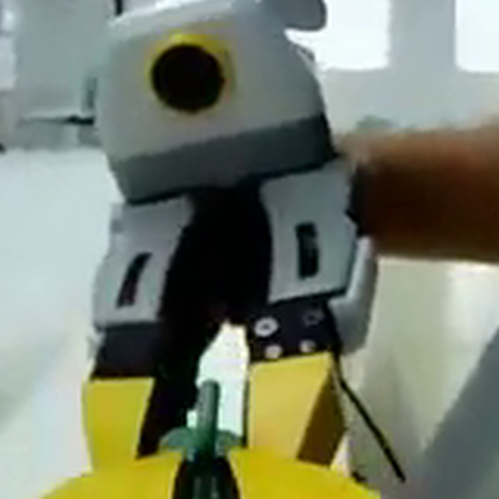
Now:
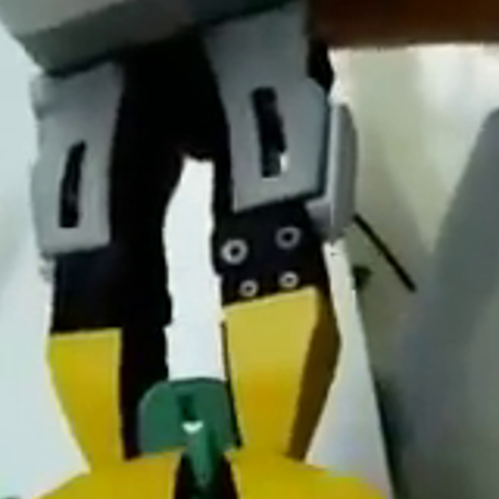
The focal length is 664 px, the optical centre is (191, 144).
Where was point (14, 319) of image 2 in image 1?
[15, 446]
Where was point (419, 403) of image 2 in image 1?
out of view
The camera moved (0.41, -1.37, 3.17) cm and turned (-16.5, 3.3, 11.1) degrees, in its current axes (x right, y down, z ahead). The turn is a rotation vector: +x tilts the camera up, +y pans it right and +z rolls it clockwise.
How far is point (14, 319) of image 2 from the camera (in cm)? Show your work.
In image 1: (15, 446)
Lens distortion: too large to triangulate
Depth ≈ 48.2 cm
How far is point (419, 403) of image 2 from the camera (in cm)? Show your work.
In image 1: out of view, so can't triangulate
Depth ≈ 32.3 cm
